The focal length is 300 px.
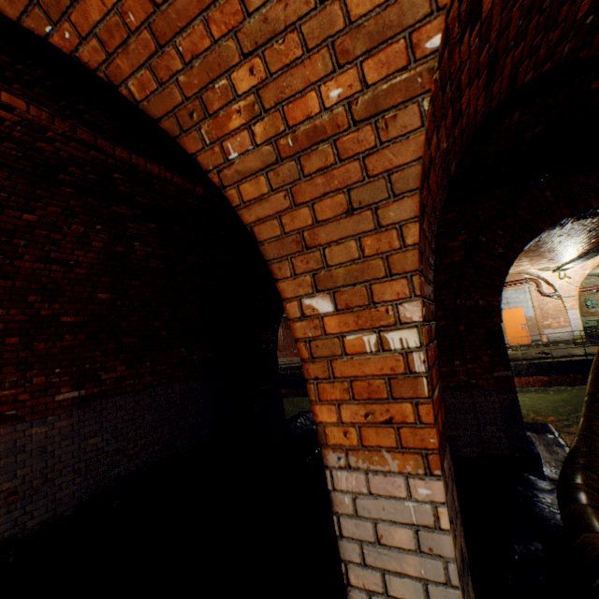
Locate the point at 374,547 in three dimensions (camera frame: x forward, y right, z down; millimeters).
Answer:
(1182, 297, 977)

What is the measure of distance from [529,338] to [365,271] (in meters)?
20.2

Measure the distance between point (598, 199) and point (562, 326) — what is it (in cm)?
1542

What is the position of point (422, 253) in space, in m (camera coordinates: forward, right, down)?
(1.20, 0.49, -0.19)

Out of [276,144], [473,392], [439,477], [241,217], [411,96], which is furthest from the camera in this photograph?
[473,392]

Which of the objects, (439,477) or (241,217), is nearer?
(439,477)

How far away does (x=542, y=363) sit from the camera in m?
14.7

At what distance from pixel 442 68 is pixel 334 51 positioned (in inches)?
14.4

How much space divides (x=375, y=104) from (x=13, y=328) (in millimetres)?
4909

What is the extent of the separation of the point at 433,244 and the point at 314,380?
3.11ft

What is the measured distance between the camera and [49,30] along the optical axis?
1.25 metres

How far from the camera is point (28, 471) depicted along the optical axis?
3.84m

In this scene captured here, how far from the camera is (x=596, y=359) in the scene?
17.5ft

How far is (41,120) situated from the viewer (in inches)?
89.7

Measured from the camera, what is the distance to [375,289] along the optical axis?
117 cm

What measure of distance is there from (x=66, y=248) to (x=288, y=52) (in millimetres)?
4112

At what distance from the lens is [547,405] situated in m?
14.6

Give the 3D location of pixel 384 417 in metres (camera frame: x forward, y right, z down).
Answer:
(1.17, 0.33, 0.46)

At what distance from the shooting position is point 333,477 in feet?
4.17

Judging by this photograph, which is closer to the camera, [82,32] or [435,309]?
[82,32]

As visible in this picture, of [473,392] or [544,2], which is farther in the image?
[473,392]

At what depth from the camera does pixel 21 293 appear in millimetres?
3773

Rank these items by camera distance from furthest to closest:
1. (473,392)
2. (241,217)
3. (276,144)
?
(473,392) → (241,217) → (276,144)
